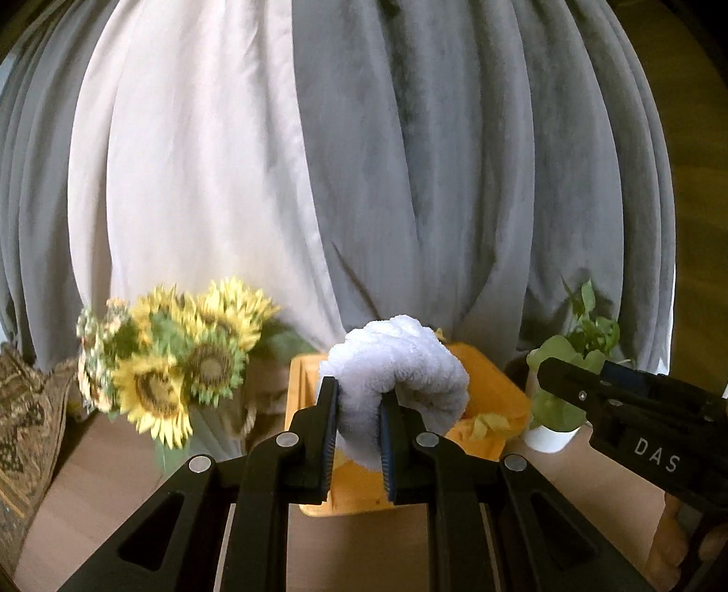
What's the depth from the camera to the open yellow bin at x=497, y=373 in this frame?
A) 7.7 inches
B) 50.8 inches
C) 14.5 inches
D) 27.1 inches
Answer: C
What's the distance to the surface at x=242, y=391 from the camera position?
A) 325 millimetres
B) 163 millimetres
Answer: A
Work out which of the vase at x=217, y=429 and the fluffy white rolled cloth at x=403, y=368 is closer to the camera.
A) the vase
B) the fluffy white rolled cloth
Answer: B
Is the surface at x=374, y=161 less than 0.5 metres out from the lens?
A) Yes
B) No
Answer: A
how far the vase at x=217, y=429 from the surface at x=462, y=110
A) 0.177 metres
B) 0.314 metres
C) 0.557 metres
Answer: C
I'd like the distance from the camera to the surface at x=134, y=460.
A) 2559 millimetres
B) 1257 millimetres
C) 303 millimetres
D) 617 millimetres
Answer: C
